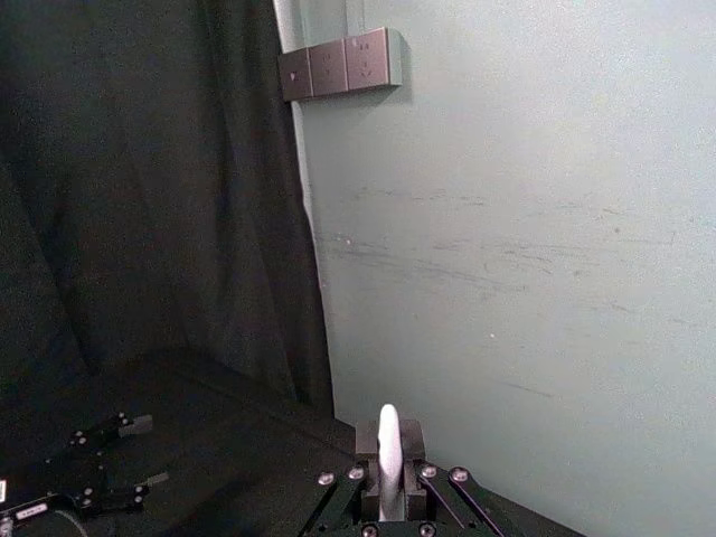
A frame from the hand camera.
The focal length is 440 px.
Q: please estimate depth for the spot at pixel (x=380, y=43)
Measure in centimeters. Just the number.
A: 71.5
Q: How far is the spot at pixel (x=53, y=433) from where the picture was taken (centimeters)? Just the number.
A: 68.4
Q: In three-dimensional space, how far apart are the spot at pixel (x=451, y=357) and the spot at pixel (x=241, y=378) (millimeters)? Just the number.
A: 400
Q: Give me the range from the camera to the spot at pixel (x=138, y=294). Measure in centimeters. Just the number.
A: 87.2
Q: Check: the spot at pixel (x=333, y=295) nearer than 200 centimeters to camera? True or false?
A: True.
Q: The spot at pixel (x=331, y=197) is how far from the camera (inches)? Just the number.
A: 36.9
